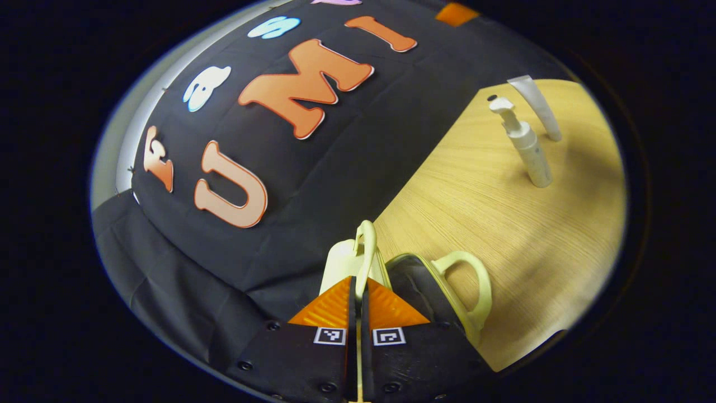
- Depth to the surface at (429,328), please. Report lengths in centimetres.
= 5.9
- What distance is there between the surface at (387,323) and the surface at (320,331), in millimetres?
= 35
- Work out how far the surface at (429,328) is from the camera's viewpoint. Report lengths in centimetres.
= 5.9
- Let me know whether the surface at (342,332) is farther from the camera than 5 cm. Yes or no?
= Yes
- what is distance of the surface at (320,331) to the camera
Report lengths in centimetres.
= 6.0
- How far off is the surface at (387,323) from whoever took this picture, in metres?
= 0.073
